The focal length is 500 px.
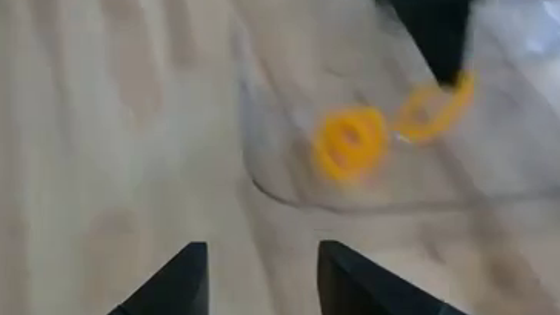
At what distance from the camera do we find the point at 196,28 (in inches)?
19.83

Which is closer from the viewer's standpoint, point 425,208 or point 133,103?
point 425,208

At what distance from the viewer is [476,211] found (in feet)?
1.33

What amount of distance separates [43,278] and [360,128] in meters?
0.28

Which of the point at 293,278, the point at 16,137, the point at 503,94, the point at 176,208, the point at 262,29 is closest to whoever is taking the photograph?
the point at 293,278

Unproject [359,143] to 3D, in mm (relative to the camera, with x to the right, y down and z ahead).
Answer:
(63, -11, 417)

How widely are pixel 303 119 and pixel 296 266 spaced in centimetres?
13.6

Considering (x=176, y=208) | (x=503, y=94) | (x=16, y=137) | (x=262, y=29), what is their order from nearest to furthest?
(x=176, y=208) < (x=16, y=137) < (x=503, y=94) < (x=262, y=29)

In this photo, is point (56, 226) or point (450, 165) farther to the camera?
point (450, 165)

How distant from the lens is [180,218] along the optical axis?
395mm

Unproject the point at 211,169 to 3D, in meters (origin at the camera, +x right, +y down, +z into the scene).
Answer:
(-0.059, 0.011, 0.420)

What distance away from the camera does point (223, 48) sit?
0.49 metres

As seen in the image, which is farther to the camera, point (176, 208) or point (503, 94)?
point (503, 94)

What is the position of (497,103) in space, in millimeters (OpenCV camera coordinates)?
(187, -46, 459)

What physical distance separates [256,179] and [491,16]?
288 mm

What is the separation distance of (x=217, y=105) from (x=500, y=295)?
0.27m

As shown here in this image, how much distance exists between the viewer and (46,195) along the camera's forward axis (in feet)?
1.32

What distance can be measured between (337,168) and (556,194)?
17.0cm

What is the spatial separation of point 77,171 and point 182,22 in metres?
0.19

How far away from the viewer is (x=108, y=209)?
1.305 ft

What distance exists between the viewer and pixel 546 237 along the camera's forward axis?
0.39 metres

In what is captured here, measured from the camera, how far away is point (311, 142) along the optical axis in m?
0.43

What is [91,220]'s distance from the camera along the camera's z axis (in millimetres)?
392
